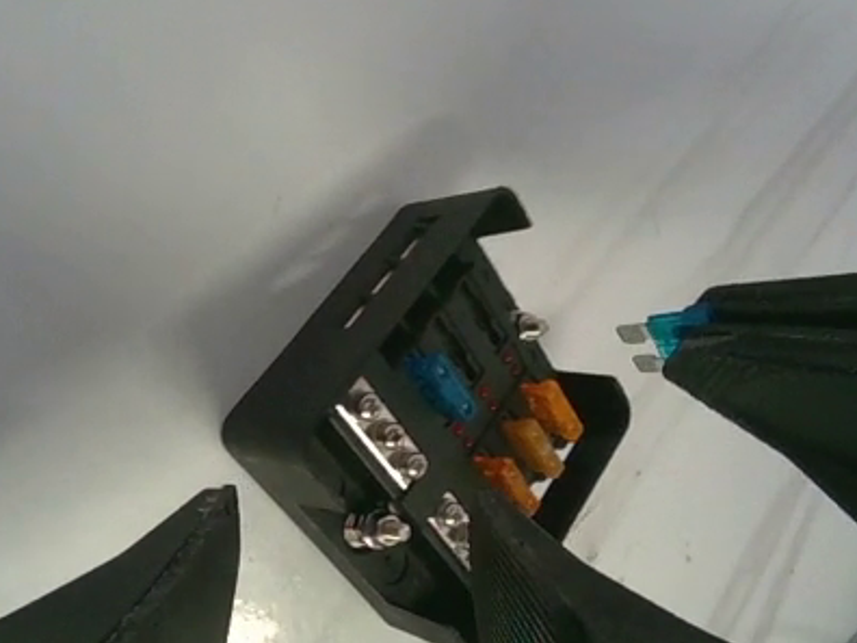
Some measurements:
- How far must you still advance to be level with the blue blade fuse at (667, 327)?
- about 1.0 inches
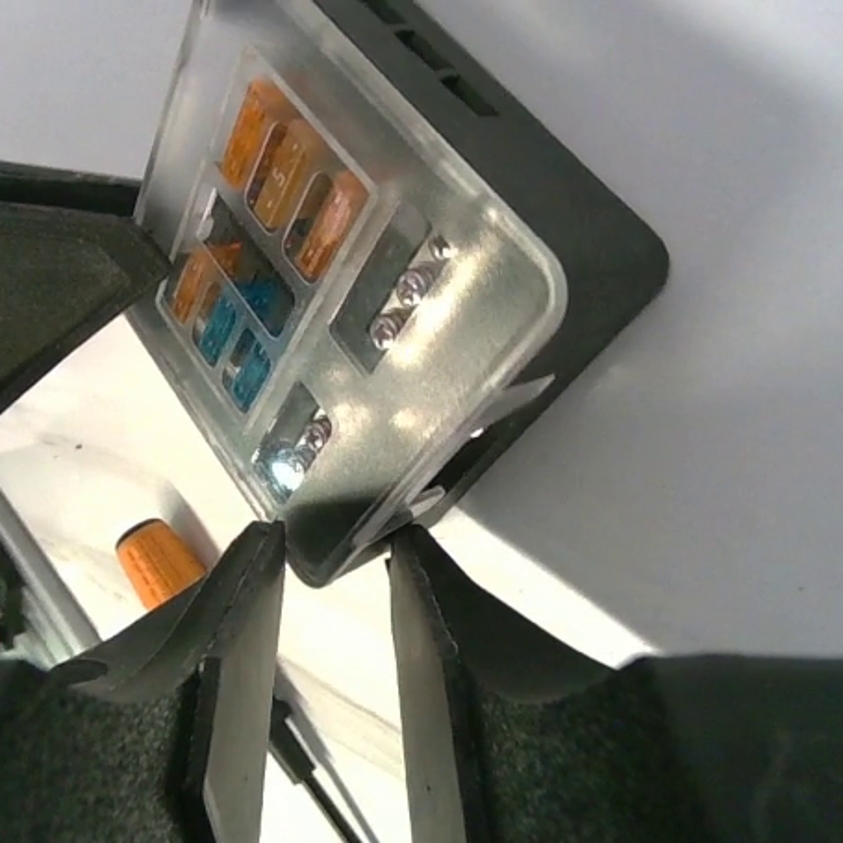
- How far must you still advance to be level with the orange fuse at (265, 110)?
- about 1.6 inches
